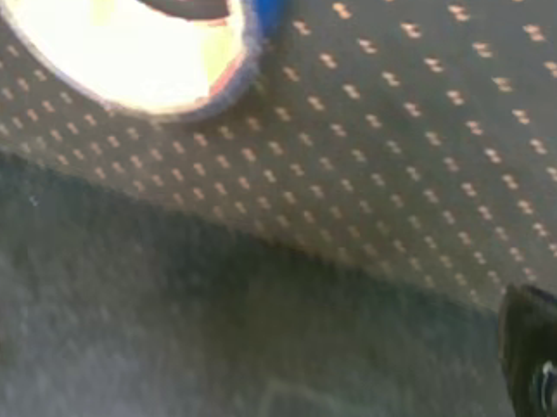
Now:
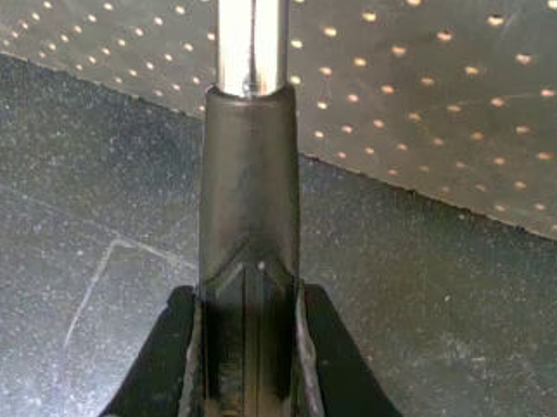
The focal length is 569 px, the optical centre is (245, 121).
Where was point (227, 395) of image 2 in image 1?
moved
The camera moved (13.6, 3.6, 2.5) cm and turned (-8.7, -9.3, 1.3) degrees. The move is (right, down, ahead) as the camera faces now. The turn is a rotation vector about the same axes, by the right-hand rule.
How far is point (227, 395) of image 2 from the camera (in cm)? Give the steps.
In image 1: it moved, so can't triangulate
Depth by eye: about 8.5 cm
